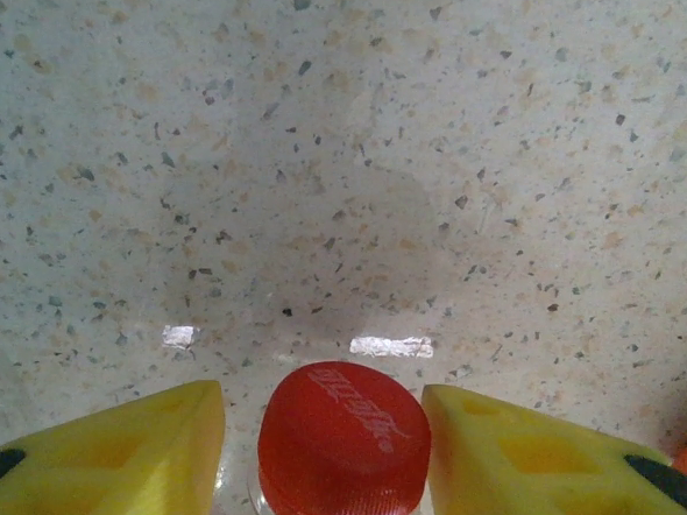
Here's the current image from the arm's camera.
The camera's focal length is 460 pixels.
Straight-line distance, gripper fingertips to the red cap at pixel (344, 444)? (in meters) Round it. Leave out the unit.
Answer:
0.02
